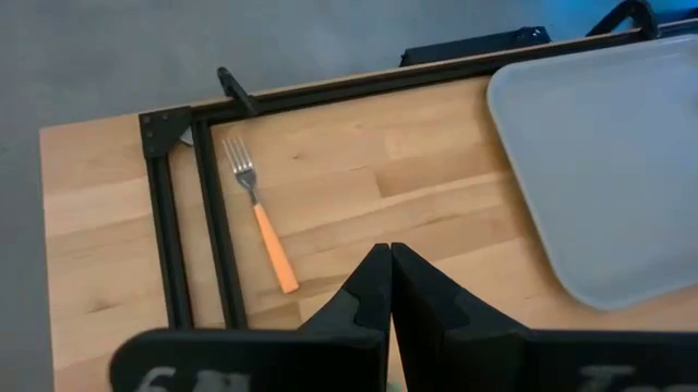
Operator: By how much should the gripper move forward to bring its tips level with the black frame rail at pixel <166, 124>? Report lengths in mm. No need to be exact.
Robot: 327 mm.
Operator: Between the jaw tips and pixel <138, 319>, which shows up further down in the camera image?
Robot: Pixel <138, 319>.
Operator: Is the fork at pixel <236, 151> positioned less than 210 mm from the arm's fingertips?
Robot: Nope.
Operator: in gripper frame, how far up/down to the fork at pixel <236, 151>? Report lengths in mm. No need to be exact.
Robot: 40 mm down.
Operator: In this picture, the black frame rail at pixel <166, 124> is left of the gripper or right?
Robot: Left.
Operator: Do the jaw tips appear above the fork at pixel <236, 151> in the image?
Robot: Nope.
